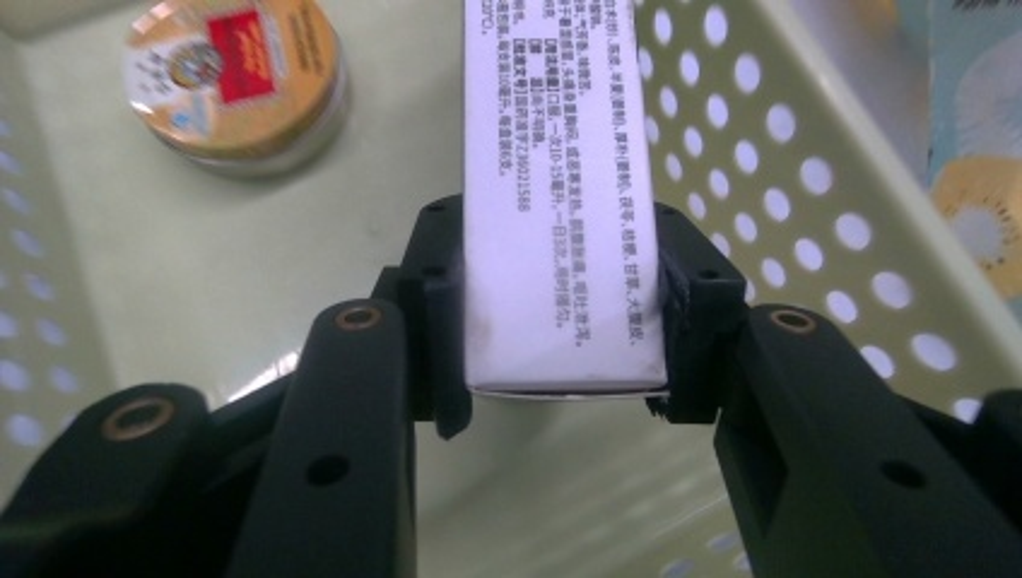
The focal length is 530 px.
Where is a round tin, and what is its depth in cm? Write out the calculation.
Position in the image: (235, 78)
Edges: (126, 87), (343, 87)
Size in the image = 343 - 126 = 217 px
Physical size ≈ 6.8 cm
Depth = focal length · physical size / size in the image = 530 · 6.8 / 217 = 16.6 cm
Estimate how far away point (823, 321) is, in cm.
8.2
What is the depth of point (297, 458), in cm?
5.5
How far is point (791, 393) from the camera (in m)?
0.065
